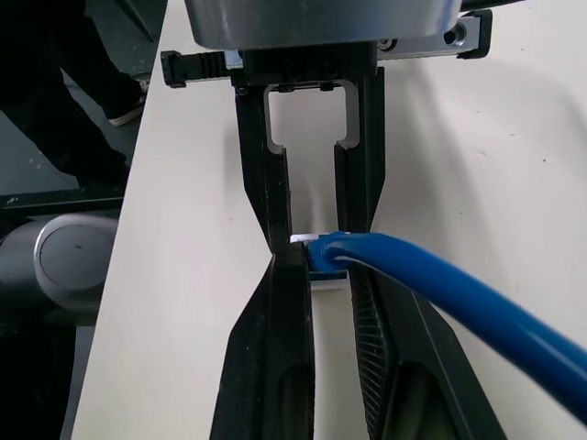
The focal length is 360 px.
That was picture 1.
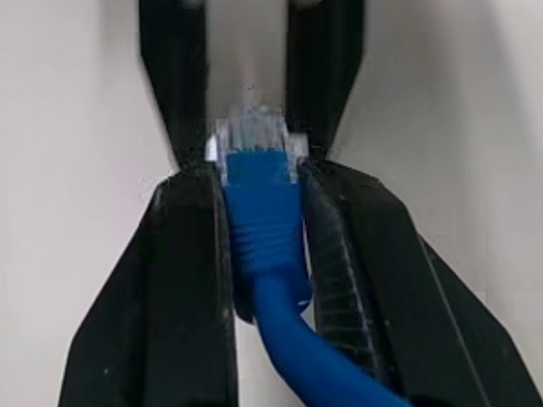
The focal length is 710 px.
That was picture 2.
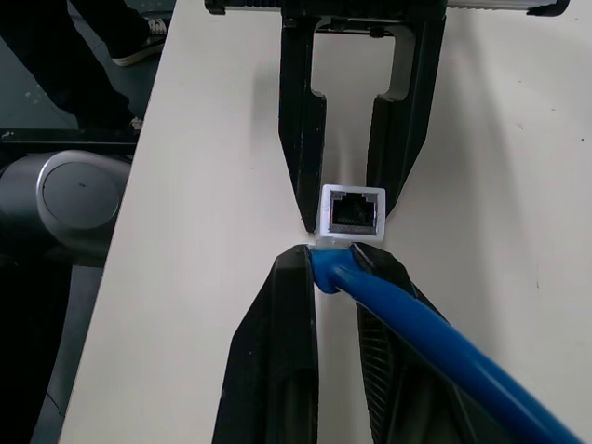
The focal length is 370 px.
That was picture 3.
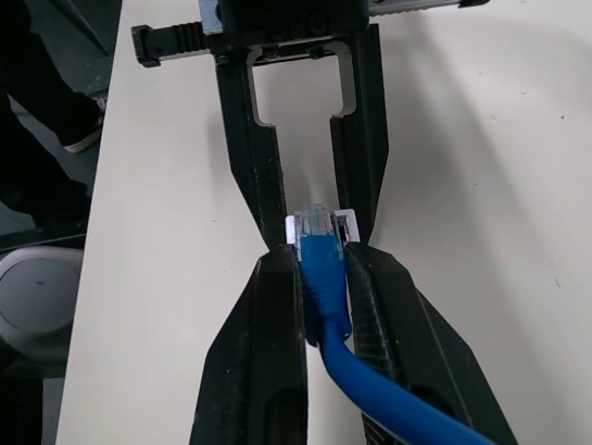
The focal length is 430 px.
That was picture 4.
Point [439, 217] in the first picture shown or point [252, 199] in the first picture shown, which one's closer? Point [252, 199] in the first picture shown is the nearer one.
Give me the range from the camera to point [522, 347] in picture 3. About 0.132 metres from the camera.
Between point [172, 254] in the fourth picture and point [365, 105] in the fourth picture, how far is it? Close to 0.095 metres.
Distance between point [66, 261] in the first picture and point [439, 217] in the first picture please ~0.291 metres
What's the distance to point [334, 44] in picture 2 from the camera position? Looks like 0.153 metres.
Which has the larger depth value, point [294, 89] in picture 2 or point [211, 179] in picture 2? Point [294, 89] in picture 2 is deeper.
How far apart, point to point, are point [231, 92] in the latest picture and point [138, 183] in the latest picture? Close to 0.086 metres.
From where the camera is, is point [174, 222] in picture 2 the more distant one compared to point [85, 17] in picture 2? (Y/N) N
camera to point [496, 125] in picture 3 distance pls Roughly 0.160 metres.
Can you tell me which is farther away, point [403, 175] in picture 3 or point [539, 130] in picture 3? Point [539, 130] in picture 3.
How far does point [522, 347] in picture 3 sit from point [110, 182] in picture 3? ~0.313 metres
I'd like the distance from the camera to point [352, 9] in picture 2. 0.151 metres from the camera.
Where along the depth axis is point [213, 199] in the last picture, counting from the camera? 0.179 metres, roughly.
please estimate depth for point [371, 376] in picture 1 Its depth is about 0.071 metres.
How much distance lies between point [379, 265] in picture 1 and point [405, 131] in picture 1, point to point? About 0.127 metres, straight-line.
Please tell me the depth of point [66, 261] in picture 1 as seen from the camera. It's 0.300 metres away.
